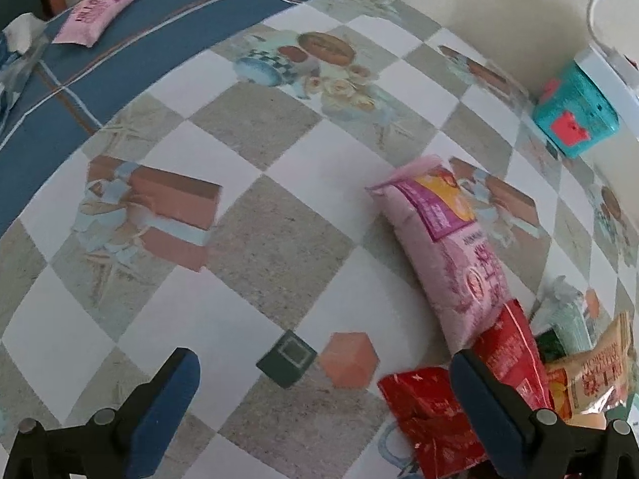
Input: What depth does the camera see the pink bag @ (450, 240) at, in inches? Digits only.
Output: 5.6
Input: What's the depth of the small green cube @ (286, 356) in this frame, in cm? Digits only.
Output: 14.5
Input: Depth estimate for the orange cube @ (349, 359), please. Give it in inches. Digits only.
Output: 6.0
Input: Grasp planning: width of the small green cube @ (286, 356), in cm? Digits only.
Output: 2.5
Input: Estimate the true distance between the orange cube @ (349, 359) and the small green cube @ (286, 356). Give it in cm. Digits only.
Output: 3.2
